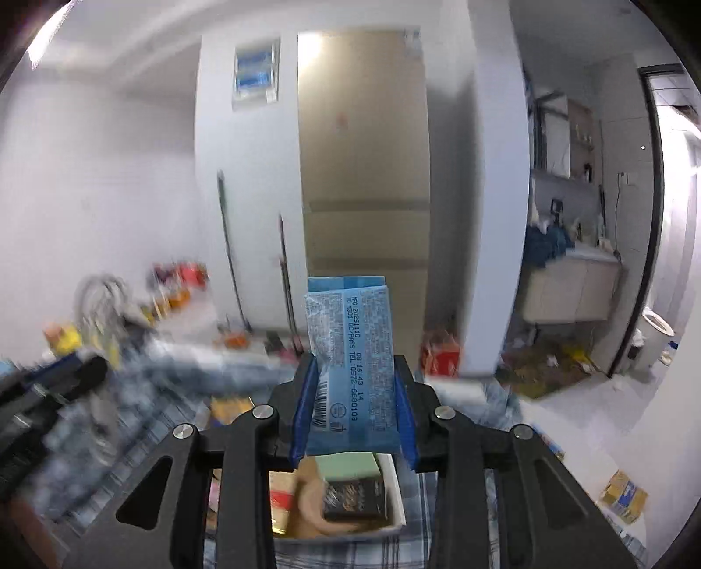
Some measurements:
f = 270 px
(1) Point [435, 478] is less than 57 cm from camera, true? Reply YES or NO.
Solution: YES
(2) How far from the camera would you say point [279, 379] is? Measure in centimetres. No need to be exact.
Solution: 44 cm
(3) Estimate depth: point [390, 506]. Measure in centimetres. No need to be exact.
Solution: 22 cm
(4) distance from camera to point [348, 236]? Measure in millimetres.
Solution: 1088 mm
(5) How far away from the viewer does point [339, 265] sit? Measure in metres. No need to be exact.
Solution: 1.14 m
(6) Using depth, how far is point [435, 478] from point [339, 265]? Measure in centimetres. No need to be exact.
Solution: 96 cm
